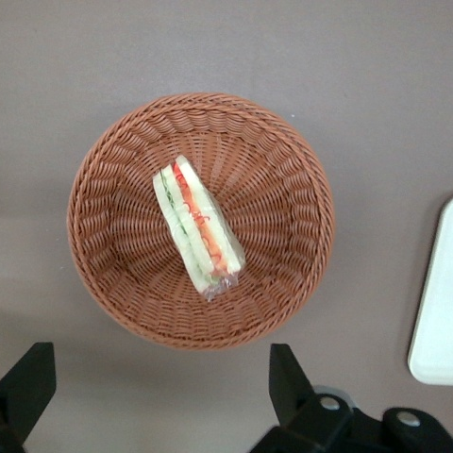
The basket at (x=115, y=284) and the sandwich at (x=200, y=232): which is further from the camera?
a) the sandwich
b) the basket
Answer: b) the basket
